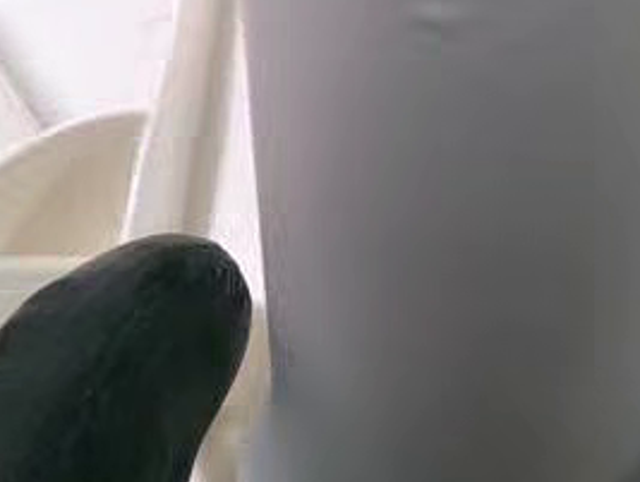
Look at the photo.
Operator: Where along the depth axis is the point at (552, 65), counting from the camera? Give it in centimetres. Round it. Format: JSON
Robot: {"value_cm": 5}
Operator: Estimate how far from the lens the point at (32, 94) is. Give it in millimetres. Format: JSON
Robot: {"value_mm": 212}
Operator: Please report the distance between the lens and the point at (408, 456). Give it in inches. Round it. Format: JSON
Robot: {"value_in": 3}
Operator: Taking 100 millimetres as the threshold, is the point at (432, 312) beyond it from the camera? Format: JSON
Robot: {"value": false}
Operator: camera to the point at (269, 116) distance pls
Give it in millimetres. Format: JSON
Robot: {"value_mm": 64}
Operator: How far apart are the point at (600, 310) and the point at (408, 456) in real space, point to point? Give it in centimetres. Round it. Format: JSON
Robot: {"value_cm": 2}
